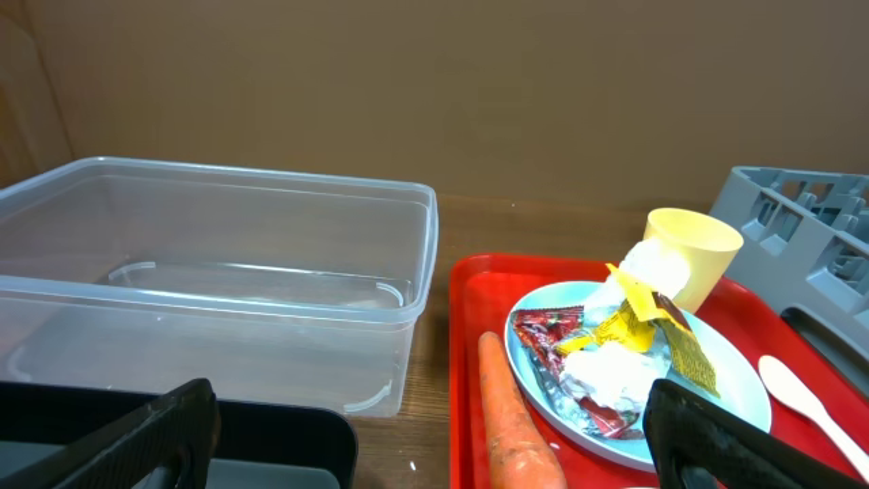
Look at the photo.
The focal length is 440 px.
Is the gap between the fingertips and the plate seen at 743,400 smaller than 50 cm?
Yes.
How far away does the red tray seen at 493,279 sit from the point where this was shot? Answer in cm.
It's roughly 44.0 cm from the lens.
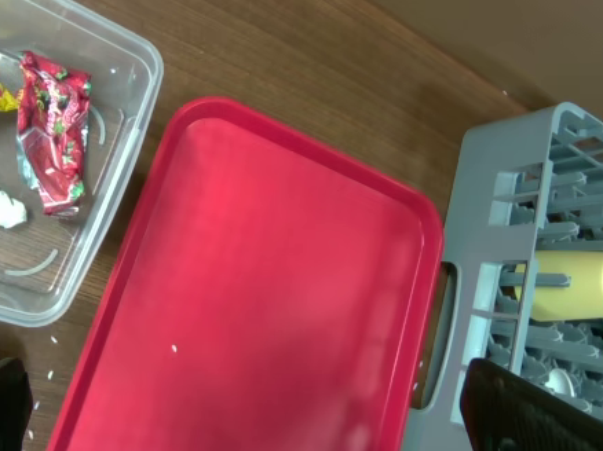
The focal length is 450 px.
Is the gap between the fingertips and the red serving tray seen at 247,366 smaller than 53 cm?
Yes.
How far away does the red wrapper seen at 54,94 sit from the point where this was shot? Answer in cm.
It's roughly 33.0 cm from the lens.
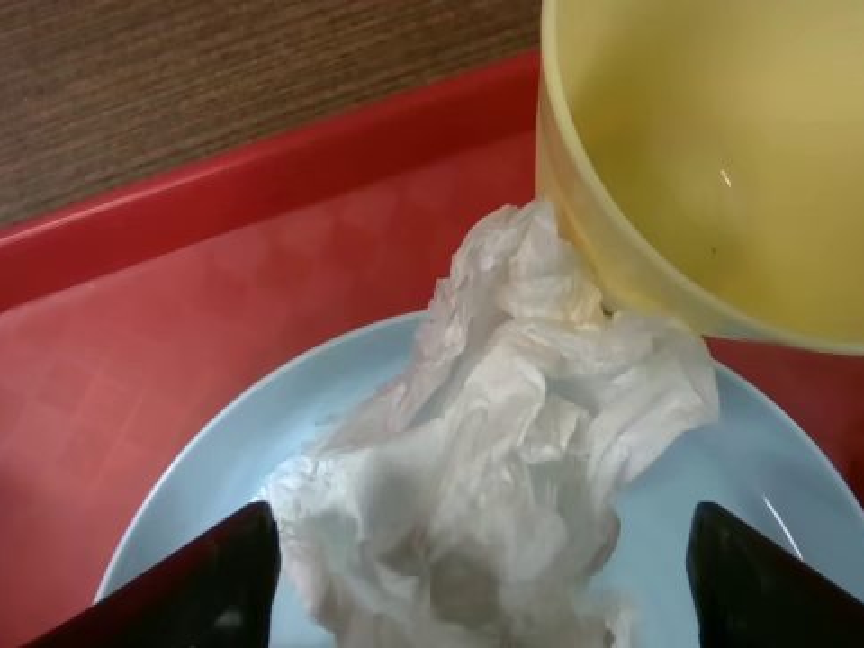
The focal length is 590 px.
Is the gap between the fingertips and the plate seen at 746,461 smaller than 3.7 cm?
No.
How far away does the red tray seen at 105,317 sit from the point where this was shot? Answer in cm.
It's roughly 14.9 cm from the lens.
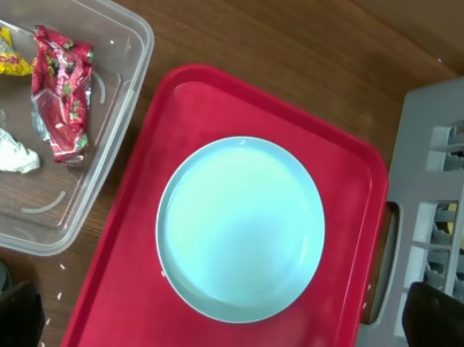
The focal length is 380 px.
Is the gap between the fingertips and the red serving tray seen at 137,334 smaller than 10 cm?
No.
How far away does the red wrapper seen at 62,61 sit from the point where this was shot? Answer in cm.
It's roughly 32.9 cm from the lens.
